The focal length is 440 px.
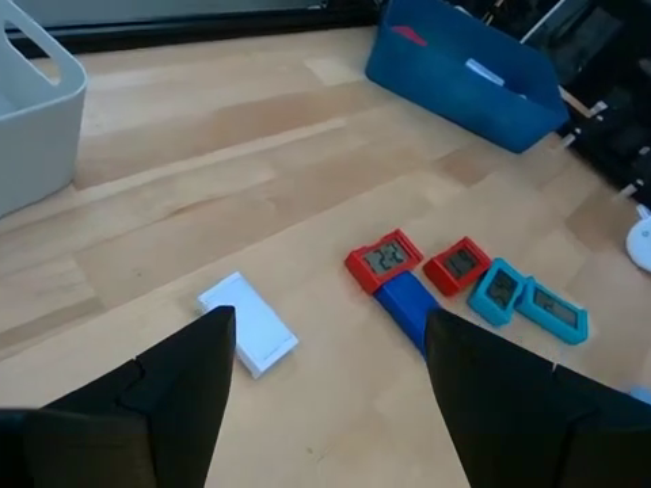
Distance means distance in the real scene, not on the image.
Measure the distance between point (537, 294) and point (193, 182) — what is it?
0.323 m

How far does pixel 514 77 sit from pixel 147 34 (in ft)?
1.767

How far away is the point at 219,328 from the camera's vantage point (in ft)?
0.292

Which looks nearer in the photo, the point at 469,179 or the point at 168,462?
the point at 168,462

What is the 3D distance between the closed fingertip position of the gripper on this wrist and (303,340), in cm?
20.0

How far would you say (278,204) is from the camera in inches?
14.62

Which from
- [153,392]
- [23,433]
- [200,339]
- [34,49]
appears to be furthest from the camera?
[34,49]

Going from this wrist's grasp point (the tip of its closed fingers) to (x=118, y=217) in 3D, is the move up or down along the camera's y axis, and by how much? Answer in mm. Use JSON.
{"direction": "up", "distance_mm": 39}

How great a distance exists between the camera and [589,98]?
3.280 feet

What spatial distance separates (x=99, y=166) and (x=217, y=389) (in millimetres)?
287

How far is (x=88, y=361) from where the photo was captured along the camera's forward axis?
9.33 inches

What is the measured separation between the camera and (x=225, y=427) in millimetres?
248

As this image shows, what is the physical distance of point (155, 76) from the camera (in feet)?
1.317

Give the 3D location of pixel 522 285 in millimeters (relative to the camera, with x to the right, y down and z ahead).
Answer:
(178, 38, 414)

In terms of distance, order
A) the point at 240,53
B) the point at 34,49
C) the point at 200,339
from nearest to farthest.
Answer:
the point at 200,339 < the point at 34,49 < the point at 240,53

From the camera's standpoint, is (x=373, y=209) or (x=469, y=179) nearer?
(x=373, y=209)

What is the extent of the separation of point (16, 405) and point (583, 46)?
3.871 feet

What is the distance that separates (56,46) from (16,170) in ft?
0.262

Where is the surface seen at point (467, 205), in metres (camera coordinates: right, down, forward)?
(0.150, -0.041, 0.486)

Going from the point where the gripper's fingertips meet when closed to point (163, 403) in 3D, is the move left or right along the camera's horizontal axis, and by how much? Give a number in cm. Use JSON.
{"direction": "left", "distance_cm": 2.4}

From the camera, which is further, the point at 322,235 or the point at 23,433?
the point at 322,235

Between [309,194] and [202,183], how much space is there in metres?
0.096

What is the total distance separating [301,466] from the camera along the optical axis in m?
0.254

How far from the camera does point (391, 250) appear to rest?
37.5 cm

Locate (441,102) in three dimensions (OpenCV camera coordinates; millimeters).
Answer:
(144, -178, 568)

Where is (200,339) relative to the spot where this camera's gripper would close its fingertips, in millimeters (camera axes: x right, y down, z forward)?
(-25, -2, -28)

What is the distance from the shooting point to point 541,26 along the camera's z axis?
1.015 meters
